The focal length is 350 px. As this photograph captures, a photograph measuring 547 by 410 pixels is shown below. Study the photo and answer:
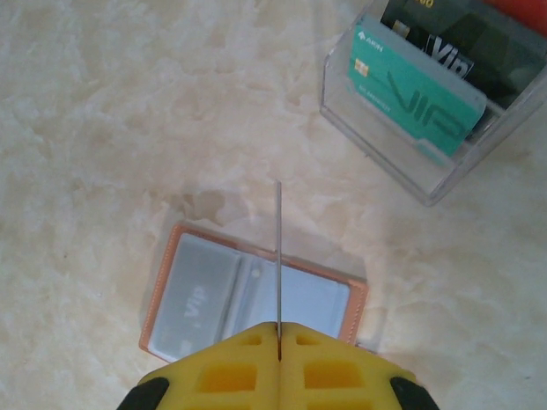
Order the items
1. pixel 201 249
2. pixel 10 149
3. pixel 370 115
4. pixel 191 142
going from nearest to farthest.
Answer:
pixel 370 115 < pixel 201 249 < pixel 191 142 < pixel 10 149

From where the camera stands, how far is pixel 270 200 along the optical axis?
10.29 inches

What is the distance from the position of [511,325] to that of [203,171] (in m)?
0.235

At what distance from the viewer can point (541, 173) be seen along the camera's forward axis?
202 mm

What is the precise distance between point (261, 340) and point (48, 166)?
367 millimetres

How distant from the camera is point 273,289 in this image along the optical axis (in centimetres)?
23.9

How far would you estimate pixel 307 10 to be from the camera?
0.905 feet

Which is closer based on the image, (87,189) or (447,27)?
(447,27)

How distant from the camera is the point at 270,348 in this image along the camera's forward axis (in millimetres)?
74

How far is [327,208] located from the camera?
0.802 feet

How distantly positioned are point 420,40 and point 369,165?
8.1cm

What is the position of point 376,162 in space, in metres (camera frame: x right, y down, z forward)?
(0.070, -0.029, 0.237)

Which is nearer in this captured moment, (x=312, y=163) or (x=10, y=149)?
(x=312, y=163)

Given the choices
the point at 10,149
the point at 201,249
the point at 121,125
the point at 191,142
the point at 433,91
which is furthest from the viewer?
the point at 10,149

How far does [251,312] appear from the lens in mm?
242

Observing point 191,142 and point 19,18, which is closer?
point 191,142

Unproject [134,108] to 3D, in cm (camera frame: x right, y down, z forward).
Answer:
(-13.1, -9.1, 32.6)

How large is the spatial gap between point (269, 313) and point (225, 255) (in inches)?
2.13

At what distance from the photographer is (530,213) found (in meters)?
0.201

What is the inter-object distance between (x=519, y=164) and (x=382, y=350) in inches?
5.58

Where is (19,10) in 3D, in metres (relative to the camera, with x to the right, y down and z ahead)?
(-0.305, -0.233, 0.418)

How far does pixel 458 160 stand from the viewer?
0.669 feet

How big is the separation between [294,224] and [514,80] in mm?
152
